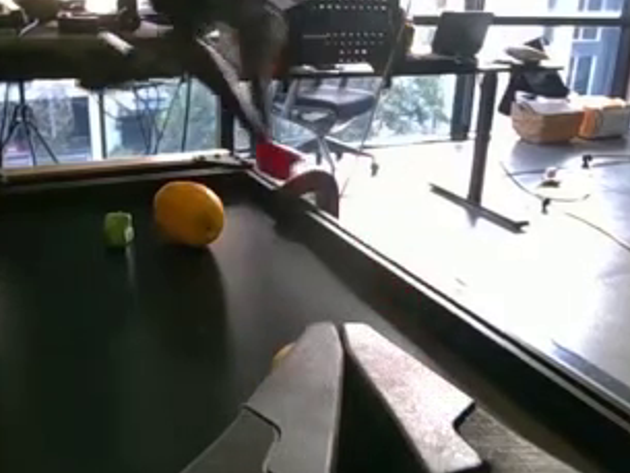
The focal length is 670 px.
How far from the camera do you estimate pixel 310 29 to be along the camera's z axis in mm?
2519

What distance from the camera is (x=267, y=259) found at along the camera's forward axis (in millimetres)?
611

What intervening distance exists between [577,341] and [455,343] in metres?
2.019

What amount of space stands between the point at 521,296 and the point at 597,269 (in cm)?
50.2

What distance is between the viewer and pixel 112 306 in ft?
1.658

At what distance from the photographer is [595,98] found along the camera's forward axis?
529.7cm

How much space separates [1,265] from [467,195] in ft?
10.979

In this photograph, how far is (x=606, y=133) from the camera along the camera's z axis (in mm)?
5262

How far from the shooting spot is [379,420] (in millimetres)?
77

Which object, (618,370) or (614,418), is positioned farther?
(618,370)

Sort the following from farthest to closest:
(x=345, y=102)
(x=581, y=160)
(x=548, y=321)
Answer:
(x=581, y=160) → (x=345, y=102) → (x=548, y=321)

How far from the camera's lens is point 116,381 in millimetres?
412

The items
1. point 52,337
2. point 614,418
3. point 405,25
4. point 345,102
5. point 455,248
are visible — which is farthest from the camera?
point 345,102

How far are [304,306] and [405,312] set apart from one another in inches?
3.08

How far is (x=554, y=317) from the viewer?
248.2 centimetres

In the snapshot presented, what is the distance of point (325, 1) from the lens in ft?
8.212

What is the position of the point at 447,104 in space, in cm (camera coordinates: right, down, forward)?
(91.0, -91.7, 469.5)

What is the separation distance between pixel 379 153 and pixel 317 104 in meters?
0.768

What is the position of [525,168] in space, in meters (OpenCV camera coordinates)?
(1.361, -0.442, 4.410)

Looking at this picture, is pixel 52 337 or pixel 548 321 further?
pixel 548 321

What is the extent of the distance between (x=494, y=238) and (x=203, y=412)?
2.969m

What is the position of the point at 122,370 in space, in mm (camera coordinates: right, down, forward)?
(-123, 86, 423)

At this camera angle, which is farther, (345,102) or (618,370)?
(345,102)
